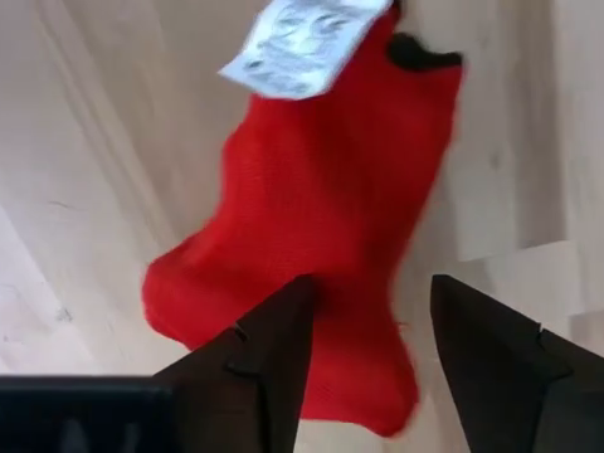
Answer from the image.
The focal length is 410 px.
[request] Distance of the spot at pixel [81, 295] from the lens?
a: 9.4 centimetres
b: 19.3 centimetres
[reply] b
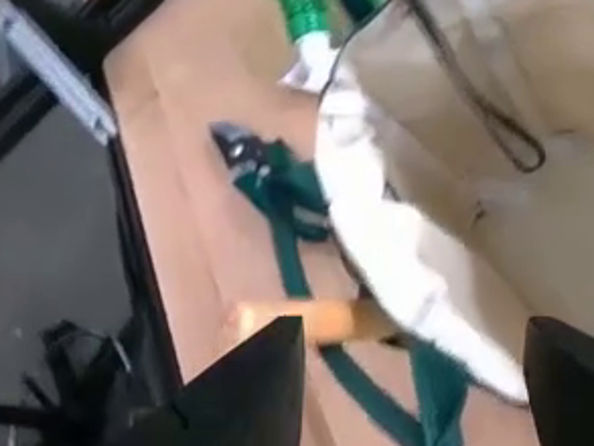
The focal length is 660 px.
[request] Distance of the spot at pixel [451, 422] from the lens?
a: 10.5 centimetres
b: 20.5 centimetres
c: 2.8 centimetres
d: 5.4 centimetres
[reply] b
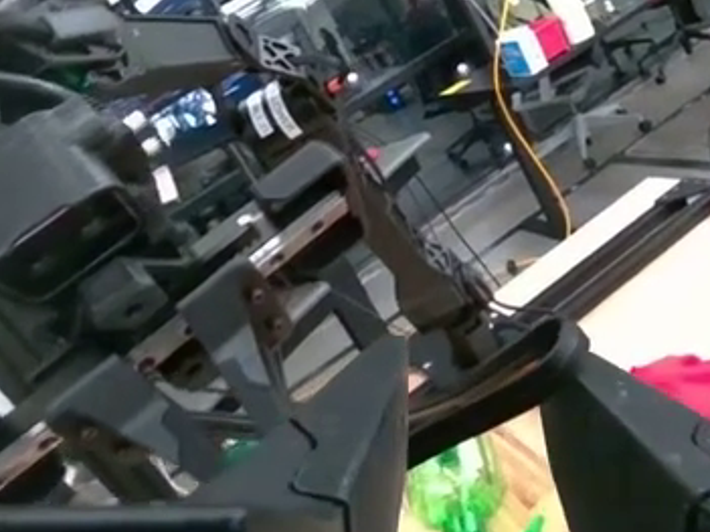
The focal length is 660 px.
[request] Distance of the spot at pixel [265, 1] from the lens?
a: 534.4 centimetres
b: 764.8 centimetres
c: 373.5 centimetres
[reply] c
